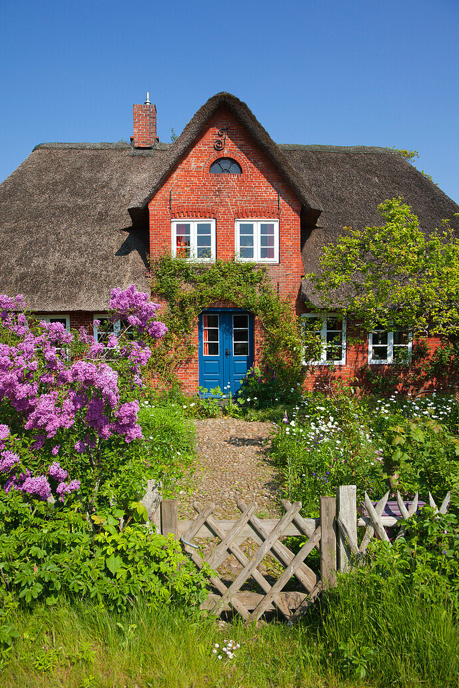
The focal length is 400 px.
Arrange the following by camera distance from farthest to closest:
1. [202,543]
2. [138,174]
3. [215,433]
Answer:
[138,174]
[215,433]
[202,543]

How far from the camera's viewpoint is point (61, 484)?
2.88 meters

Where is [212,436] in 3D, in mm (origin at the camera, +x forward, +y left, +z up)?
(8053, 349, -1864)

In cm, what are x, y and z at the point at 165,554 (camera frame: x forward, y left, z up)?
(269, 43, -142)

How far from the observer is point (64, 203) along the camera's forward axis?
1248cm

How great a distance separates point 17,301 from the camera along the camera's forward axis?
3.95 metres

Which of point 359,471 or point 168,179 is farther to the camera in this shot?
point 168,179

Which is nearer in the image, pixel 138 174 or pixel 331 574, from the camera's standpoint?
pixel 331 574

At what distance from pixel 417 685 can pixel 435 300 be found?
253 inches

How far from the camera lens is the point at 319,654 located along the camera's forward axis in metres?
2.59

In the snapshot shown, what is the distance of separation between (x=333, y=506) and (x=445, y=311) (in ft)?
18.8

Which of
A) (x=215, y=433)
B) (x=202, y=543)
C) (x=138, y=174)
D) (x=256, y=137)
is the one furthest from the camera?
(x=138, y=174)

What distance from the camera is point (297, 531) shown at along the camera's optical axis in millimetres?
2992

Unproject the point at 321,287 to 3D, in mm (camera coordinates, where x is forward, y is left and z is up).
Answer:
(8475, -1919, 1180)

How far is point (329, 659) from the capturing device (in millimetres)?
2518

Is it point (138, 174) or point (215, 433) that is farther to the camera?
point (138, 174)

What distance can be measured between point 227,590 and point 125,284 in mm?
8597

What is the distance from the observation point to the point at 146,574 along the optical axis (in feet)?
8.63

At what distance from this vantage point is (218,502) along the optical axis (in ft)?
17.6

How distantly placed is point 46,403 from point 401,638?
281 cm

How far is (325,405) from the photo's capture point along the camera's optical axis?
8.64 meters

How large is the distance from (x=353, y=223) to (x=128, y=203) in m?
6.74

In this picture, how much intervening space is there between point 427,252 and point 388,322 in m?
1.56
